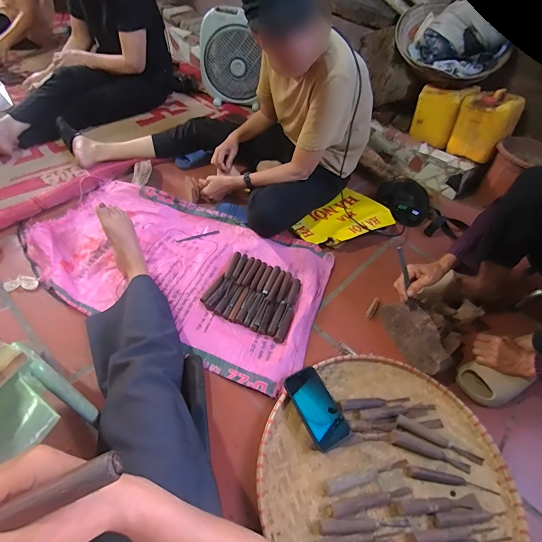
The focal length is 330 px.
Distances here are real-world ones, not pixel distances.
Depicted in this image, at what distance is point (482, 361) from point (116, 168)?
1.26 meters

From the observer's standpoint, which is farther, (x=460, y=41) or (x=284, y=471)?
(x=460, y=41)

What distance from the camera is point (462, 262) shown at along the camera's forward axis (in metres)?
0.83

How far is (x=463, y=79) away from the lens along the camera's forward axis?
1275 mm

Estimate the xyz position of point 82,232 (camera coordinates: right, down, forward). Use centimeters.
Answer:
(-54.2, -11.0, 94.2)

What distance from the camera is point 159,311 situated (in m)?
0.73

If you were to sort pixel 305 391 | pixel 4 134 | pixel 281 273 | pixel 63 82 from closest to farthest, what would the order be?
1. pixel 305 391
2. pixel 281 273
3. pixel 4 134
4. pixel 63 82

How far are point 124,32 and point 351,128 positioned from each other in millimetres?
935

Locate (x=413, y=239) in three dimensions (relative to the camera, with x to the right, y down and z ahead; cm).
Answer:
(49.4, -10.8, 113.3)

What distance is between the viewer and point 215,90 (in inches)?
61.85

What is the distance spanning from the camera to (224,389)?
719 mm

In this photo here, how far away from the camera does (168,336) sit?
2.222 ft

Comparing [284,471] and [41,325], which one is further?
[41,325]

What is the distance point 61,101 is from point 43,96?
58 mm

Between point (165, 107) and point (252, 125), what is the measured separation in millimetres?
604

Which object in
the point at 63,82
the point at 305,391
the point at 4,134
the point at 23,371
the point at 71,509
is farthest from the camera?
the point at 63,82

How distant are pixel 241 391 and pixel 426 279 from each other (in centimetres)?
49.8

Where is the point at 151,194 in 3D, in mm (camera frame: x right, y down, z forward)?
(-380, -245, 1042)

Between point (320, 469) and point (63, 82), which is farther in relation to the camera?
point (63, 82)

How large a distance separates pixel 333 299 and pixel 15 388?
714 millimetres

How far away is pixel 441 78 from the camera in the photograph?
1.28 meters

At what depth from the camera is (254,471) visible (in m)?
0.61

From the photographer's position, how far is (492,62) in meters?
1.24
